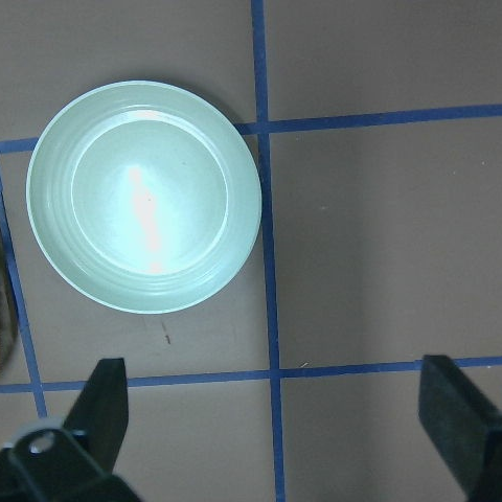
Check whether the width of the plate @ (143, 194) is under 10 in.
yes
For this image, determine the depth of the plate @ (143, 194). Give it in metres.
0.422
